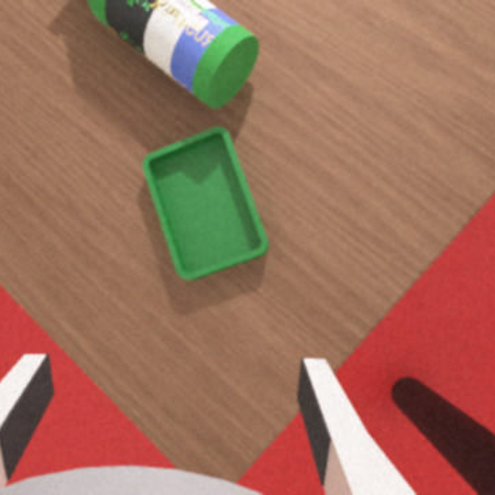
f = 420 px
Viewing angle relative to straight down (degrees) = 8
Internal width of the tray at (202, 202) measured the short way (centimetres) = 6.4
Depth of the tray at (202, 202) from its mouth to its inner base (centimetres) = 1.3
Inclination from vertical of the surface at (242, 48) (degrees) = 1
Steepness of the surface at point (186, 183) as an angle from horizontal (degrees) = 0
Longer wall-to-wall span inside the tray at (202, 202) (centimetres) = 9.6
